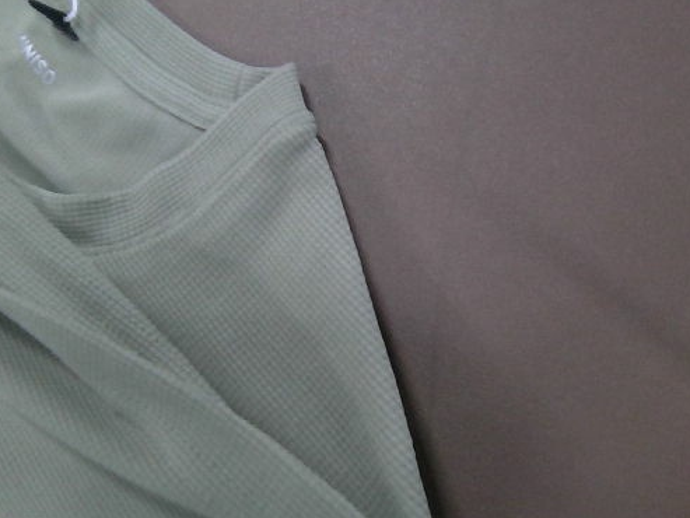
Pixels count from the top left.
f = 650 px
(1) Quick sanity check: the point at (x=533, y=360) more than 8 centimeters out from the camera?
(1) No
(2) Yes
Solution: 2
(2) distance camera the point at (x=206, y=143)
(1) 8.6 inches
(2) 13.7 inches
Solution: 1
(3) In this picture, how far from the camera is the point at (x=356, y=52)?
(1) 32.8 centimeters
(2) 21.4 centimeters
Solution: 2
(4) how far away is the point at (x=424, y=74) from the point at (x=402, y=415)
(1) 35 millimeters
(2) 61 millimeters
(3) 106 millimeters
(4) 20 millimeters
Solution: 3
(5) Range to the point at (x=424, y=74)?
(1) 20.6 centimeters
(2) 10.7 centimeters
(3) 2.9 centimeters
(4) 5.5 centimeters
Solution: 1
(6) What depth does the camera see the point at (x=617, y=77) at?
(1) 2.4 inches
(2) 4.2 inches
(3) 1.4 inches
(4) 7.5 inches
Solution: 4
